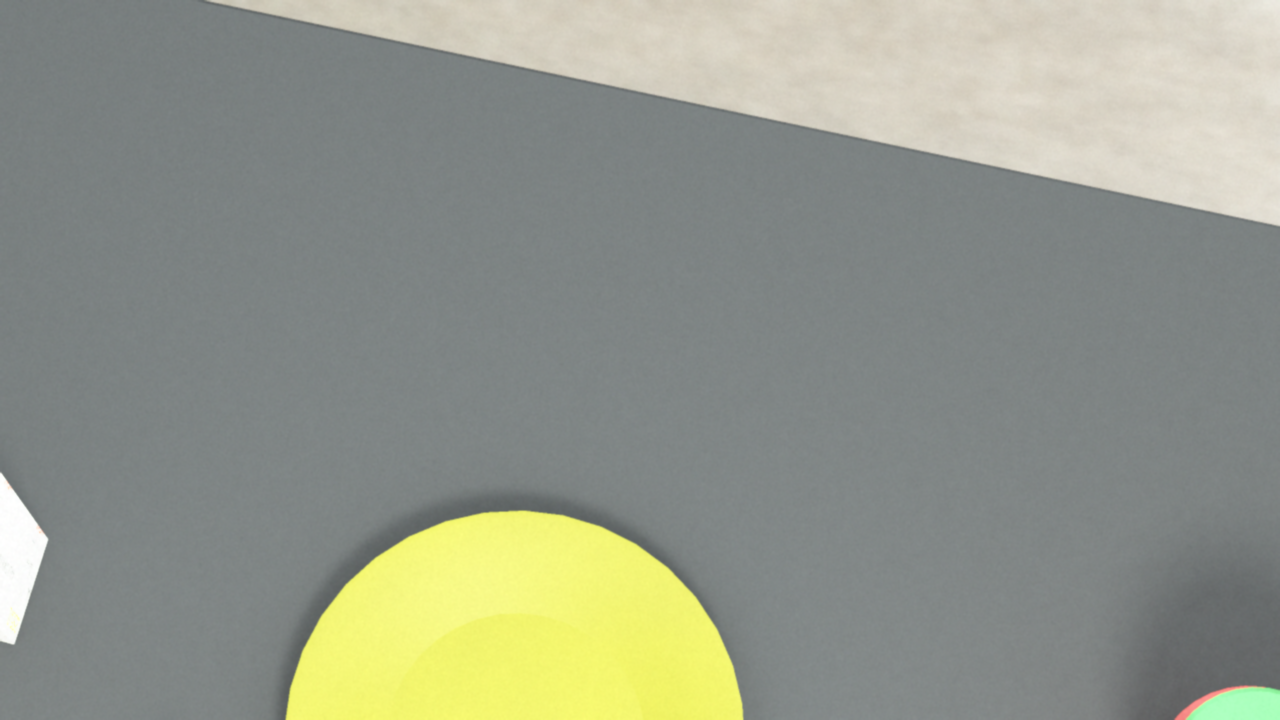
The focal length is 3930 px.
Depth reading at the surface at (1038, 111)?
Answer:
2.41 meters
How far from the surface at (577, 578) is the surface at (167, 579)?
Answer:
0.18 meters
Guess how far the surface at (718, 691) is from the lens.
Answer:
1.74 meters
